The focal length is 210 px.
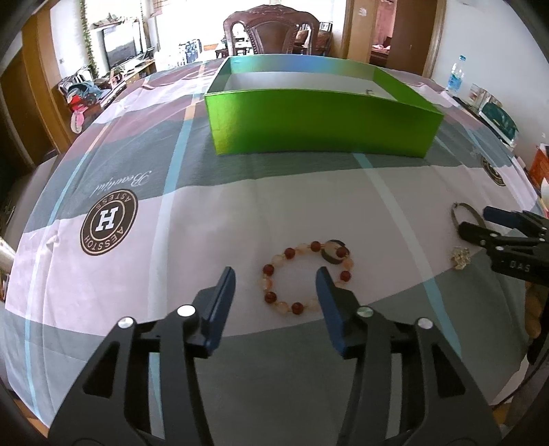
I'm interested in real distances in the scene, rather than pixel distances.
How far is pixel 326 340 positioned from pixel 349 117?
19.6cm

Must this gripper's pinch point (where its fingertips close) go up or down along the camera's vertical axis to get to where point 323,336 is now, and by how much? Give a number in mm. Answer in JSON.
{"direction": "down", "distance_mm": 40}

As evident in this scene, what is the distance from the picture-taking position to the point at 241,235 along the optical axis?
0.521ft

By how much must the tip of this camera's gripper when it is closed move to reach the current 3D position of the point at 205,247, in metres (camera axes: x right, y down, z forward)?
(-0.052, -0.012, 0.022)

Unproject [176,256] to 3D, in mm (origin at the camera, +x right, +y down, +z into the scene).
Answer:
(-75, 30, 146)

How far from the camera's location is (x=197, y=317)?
69 millimetres

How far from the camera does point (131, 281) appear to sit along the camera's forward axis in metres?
0.13

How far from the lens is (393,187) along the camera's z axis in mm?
195

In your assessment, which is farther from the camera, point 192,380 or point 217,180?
point 217,180

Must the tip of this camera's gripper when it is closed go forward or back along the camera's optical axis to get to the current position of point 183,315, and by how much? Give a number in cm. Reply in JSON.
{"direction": "back", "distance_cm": 6.2}

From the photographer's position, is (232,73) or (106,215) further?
(232,73)

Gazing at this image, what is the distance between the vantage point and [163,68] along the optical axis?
10.436 feet

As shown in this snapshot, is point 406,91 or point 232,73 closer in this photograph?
point 406,91

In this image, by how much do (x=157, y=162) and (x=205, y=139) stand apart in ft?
0.21

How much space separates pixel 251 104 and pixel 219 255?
13.3cm

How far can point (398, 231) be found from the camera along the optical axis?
0.534 feet

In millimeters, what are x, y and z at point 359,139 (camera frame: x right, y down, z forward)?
(93, -86, 209)

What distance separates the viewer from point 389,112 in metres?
0.18

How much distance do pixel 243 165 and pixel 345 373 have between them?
0.654ft

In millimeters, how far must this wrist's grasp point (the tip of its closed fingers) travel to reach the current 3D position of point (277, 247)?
27

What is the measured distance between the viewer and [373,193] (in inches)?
7.40

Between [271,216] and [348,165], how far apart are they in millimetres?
106

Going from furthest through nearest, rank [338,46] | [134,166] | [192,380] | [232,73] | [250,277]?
1. [338,46]
2. [232,73]
3. [134,166]
4. [250,277]
5. [192,380]

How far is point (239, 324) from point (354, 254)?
0.10 m

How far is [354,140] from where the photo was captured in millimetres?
211

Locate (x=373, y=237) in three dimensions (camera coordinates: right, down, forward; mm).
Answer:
(80, 17, 159)

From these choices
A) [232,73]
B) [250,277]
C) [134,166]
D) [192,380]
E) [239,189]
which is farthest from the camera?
[232,73]
